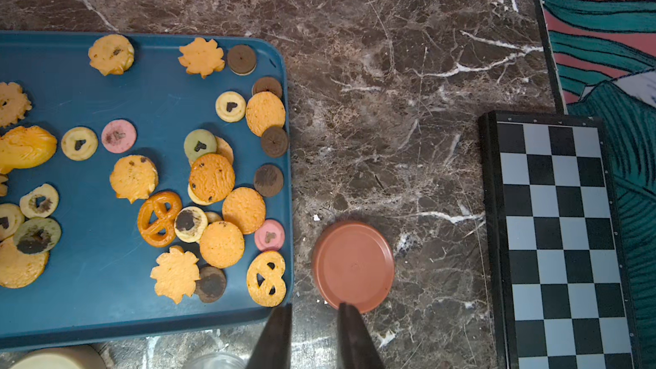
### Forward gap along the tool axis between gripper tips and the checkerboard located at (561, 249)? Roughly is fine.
17 cm

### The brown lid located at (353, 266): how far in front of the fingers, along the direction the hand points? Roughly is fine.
14 cm

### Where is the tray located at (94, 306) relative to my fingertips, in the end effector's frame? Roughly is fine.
left 20 cm / down 14 cm / forward 11 cm

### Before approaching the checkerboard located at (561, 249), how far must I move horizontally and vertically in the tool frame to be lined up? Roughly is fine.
right 26 cm / down 13 cm

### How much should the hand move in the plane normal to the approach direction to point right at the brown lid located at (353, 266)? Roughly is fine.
right 4 cm / down 13 cm

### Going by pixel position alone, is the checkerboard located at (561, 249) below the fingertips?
no

